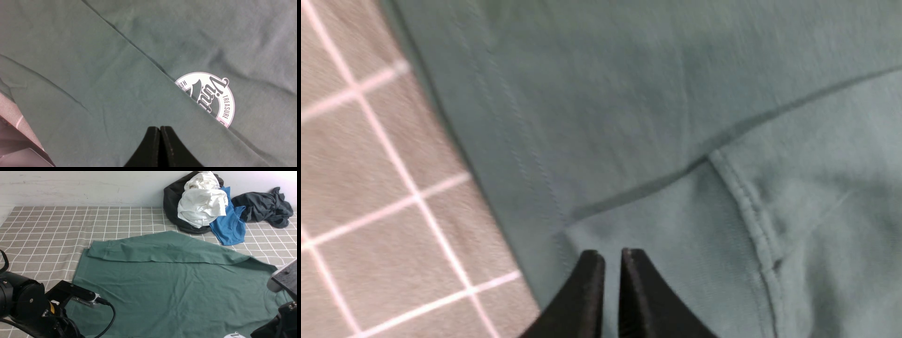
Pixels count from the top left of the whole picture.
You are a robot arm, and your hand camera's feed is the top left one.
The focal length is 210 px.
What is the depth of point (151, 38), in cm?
26.7
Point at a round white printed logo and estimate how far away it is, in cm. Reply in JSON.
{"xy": [208, 97], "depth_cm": 25.5}
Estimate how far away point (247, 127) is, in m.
0.249
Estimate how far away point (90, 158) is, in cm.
26.9
